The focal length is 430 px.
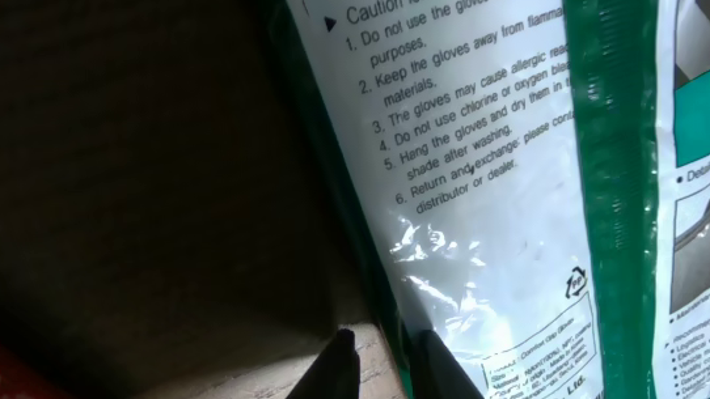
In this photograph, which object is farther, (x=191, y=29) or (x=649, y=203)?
(x=649, y=203)

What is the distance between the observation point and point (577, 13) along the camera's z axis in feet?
0.266

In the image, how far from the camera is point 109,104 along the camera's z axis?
70mm

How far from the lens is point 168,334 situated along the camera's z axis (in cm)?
8.5

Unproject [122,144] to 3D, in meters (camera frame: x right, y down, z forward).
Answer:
(-0.038, -0.009, 0.072)

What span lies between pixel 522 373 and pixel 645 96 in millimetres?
73

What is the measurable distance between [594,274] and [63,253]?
0.377 ft

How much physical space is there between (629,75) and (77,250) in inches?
4.44

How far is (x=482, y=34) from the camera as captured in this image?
0.077 metres

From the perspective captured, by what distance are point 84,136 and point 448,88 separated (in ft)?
0.202

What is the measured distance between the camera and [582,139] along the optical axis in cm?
9.1

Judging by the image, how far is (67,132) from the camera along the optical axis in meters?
0.069

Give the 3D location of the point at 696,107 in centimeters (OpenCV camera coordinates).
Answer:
(8.1, -2.2, 9.5)

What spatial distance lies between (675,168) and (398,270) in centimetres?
7.4

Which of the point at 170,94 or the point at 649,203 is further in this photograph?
the point at 649,203

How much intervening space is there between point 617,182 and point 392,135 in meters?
0.059

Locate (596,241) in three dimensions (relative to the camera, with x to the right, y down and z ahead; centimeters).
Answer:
(6.0, 1.0, 10.1)

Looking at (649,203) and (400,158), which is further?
(649,203)

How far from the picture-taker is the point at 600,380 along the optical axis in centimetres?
11.9

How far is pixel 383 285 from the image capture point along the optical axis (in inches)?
3.54

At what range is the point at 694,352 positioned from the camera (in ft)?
0.429
